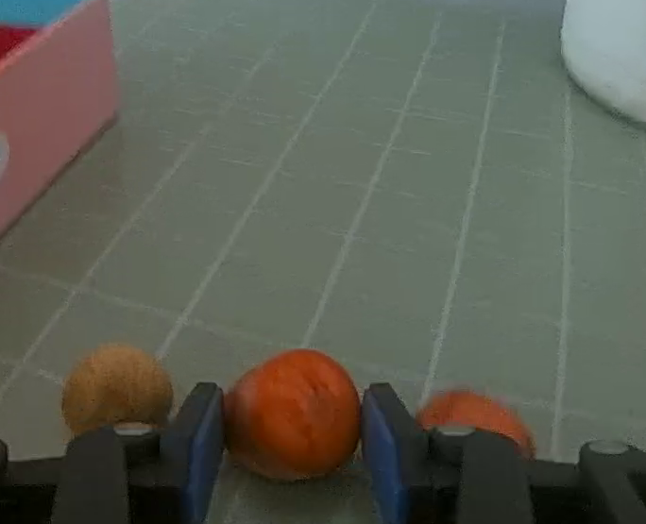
Between point [393, 99] and point [357, 347], the greater distance from the camera belongs to point [393, 99].
The range from the camera to point [214, 25] is 0.379m.
In this photo, of point [323, 345] and point [222, 514], the one closer to the camera is point [222, 514].
In this image, the depth of point [222, 59] is roughly 0.343m.
Measured point to point, point [357, 347] and point [222, 514] are 0.066m apart.
